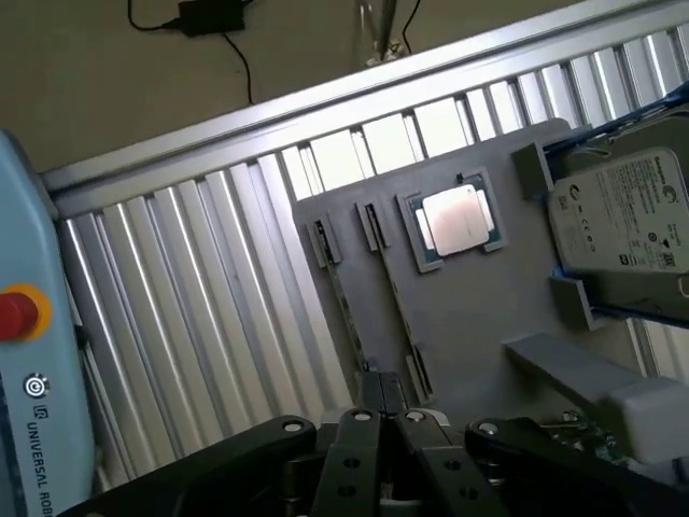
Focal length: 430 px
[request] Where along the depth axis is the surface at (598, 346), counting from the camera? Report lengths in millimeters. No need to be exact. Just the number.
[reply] 305
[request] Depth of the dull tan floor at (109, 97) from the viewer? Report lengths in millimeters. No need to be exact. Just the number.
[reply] 1142
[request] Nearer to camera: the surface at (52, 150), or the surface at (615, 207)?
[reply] surface at (615, 207)
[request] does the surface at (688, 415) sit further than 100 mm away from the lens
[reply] yes
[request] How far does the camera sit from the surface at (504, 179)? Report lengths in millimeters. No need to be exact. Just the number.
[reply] 300
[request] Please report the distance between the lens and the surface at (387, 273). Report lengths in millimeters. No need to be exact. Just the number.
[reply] 304
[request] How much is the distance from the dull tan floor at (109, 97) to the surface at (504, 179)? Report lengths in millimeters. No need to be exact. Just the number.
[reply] 1195
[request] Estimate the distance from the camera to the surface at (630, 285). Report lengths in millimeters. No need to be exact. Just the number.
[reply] 234
